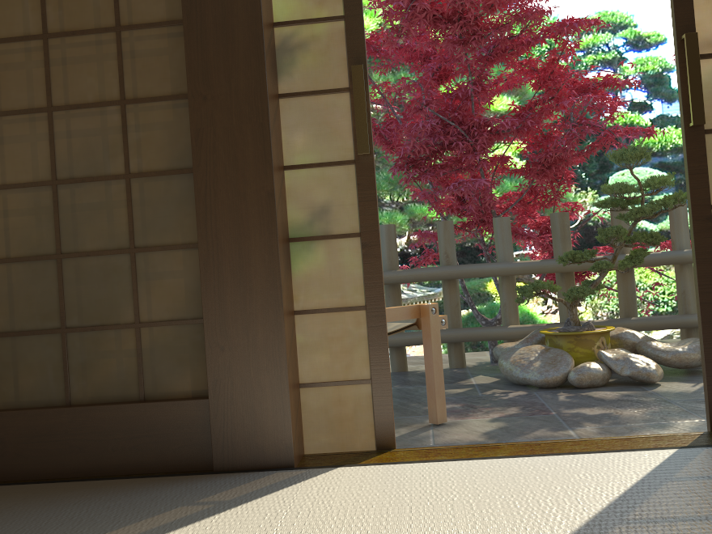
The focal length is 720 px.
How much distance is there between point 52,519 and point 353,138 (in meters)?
1.46

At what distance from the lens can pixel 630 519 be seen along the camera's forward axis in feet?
5.22

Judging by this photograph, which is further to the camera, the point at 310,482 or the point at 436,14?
the point at 436,14

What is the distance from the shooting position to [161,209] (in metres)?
2.40

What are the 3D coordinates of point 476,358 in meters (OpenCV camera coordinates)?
(1.04, 0.79, 6.20)

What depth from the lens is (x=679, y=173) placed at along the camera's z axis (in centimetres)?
820

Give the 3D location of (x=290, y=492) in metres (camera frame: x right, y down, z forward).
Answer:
(-0.18, 0.62, 1.99)

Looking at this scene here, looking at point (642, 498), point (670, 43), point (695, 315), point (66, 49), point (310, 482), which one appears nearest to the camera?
point (642, 498)

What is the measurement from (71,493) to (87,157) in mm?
1077

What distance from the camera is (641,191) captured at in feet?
13.6

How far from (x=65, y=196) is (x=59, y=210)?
53 millimetres

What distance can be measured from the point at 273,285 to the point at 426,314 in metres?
1.11

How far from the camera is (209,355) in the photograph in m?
2.29

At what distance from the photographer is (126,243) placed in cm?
241

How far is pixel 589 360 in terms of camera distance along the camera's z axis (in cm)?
415

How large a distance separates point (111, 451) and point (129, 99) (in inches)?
45.8

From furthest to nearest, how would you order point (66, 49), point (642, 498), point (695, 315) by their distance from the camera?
point (695, 315)
point (66, 49)
point (642, 498)

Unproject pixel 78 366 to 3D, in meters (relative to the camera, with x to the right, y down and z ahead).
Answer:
(-0.93, 0.33, 2.42)

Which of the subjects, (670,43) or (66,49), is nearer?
(66,49)

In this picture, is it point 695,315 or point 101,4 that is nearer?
point 101,4

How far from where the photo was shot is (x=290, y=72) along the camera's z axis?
8.12 ft

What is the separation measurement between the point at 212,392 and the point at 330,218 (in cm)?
69

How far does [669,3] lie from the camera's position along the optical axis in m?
8.21
